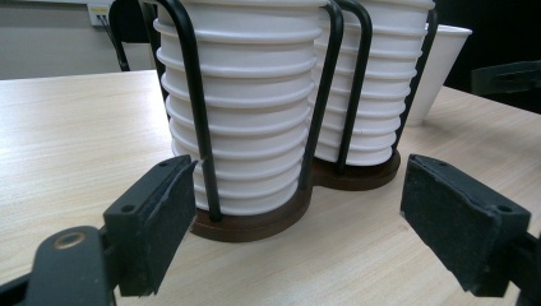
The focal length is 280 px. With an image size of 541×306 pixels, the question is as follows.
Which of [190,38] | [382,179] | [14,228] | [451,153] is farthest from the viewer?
[451,153]

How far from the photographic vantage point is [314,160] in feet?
0.742

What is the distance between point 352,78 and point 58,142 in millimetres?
260

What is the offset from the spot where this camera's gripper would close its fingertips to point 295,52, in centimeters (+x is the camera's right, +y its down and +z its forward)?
(0.2, -5.5, 1.7)

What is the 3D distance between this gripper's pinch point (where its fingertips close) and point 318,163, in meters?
0.113

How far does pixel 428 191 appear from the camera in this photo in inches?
3.39

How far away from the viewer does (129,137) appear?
0.267 m

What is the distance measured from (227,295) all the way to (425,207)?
0.339 ft

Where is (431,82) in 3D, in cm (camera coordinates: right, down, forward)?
(17.8, -7.9, 30.3)

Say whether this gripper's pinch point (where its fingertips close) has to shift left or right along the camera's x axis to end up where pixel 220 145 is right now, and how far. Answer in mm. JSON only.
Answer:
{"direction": "left", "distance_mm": 36}

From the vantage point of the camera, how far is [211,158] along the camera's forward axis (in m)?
0.145

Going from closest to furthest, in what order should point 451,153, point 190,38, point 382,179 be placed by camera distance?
point 190,38 < point 382,179 < point 451,153

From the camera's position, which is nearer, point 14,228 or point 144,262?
point 144,262

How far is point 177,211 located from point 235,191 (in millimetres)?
78

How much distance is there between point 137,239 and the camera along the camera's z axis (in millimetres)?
64

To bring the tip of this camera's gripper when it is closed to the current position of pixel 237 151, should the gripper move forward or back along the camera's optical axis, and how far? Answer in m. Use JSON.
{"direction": "forward", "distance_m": 0.033}

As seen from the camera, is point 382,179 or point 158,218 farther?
point 382,179

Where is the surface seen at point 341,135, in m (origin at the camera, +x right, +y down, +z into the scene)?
(0.052, -0.013, 0.203)

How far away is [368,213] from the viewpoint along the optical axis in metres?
0.197

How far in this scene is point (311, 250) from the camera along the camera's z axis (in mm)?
166

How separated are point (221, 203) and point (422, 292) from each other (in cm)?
12.1

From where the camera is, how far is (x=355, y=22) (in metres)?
0.169

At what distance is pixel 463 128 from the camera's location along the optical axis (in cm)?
34.4

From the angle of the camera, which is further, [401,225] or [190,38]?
[401,225]

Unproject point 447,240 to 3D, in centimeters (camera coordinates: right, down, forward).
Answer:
(5.0, 2.5, 7.8)

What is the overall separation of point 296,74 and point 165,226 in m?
0.094

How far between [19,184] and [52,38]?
1.339 metres
